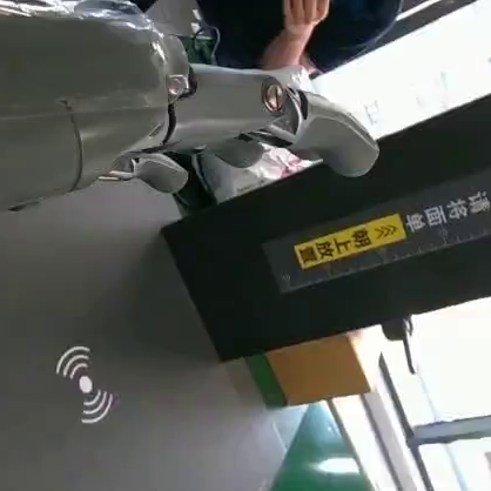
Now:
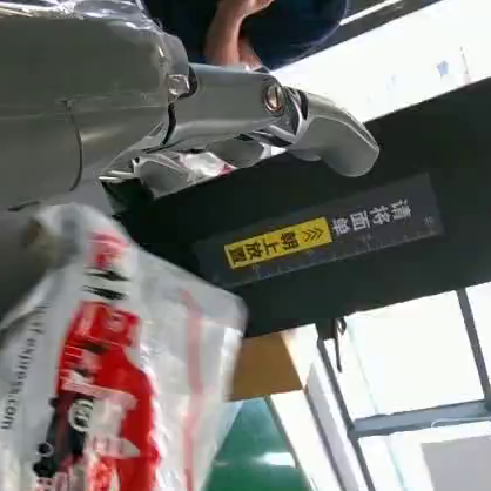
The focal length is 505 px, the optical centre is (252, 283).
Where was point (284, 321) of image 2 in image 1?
[357, 320]
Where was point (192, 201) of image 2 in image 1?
[261, 202]
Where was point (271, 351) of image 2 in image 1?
[338, 353]
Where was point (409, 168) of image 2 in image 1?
[488, 159]
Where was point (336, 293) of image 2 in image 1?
[412, 289]
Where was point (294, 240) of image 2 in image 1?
[366, 237]
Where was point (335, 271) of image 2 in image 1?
[409, 269]
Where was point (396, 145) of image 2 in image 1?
[474, 135]
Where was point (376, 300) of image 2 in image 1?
[453, 297]
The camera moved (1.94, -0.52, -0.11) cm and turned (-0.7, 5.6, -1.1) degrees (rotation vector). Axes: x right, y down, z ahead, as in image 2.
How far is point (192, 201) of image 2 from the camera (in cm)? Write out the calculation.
Match in image 1: (261, 202)
Lens distortion: small
Corrected for the turn = (261, 202) rotated by (0.7, -5.6, 1.1) degrees = (213, 195)
Disparity in x = 213 - 192 = 21 px
Pixels from centre = 213 - 252 = -39 px
Depth = (focal length * move right - pixels from centre * move ahead) / disparity = (505 * 1.94 - (-39) * (-0.11)) / 21 = (979.7 - 4.29) / 21 = 975.41 / 21 = 46.4 cm
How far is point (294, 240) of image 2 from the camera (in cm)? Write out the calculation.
Match in image 1: (366, 237)
Lens distortion: small
Corrected for the turn = (366, 237) rotated by (0.7, -5.6, 1.1) degrees = (316, 233)
Disparity in x = 316 - 294 = 22 px
Pixels from centre = 316 - 252 = 64 px
Depth = (focal length * move right - pixels from centre * move ahead) / disparity = (505 * 1.94 - 64 * (-0.11)) / 22 = (979.7 - (-7.04)) / 22 = 986.74 / 22 = 44.9 cm
